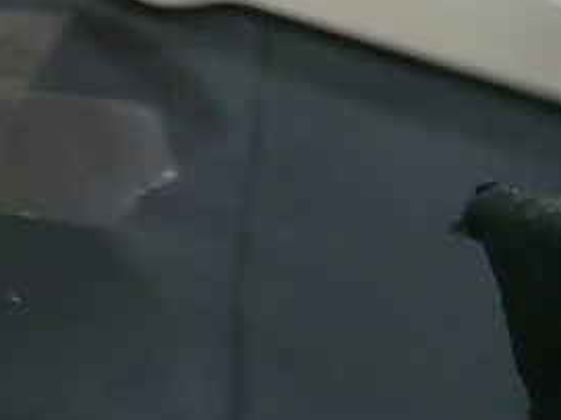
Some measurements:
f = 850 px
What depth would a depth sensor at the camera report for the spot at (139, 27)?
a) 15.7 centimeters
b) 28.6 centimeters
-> b
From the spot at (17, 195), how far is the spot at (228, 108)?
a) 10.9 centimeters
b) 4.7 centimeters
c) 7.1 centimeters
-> c
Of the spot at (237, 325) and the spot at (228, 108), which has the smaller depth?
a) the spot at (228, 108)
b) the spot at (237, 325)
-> b
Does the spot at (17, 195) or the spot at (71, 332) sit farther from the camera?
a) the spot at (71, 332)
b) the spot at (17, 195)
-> b
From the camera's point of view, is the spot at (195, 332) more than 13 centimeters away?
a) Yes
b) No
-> a
